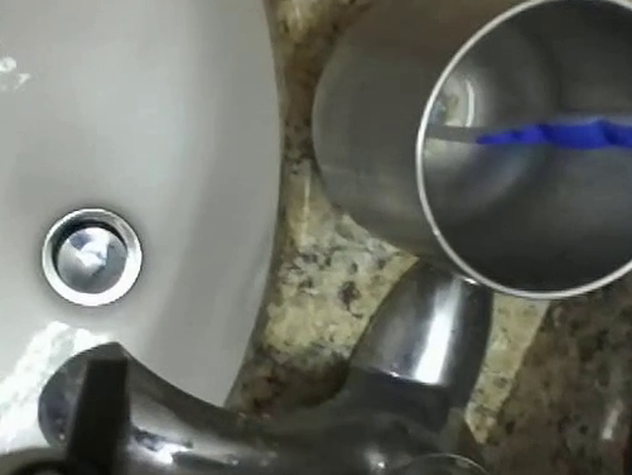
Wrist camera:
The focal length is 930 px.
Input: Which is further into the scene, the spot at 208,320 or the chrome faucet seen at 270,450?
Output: spot at 208,320
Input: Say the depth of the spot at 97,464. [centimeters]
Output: 11.9
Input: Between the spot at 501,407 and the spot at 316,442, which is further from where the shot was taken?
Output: spot at 501,407
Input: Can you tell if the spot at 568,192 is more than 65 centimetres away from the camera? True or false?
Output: False
